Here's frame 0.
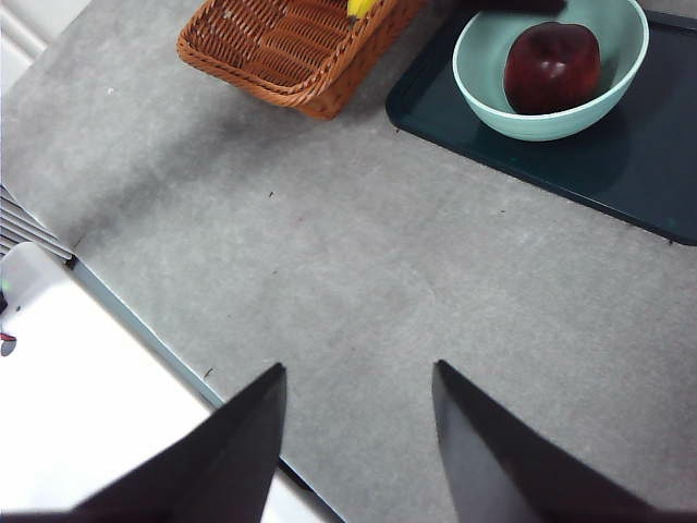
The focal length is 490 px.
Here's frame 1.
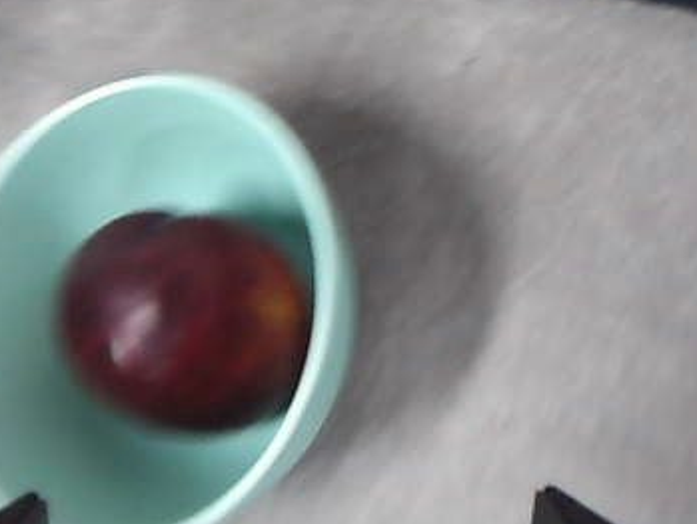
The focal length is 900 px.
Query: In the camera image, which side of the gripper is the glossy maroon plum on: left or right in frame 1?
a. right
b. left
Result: b.
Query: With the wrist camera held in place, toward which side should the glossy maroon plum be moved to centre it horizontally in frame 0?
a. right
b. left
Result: b.
